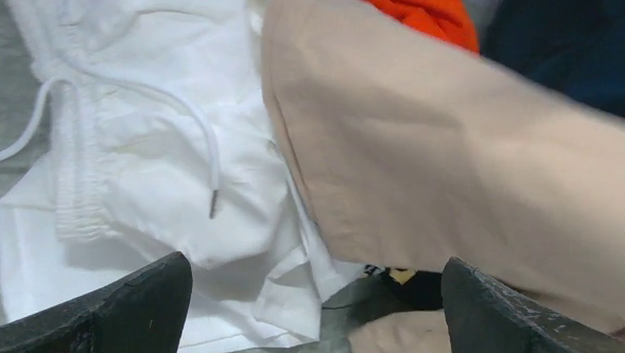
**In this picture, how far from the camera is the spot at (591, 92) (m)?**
0.340 m

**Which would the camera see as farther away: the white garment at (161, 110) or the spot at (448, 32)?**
The spot at (448, 32)

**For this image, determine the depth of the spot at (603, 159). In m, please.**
0.196 m

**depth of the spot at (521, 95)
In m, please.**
0.228 m

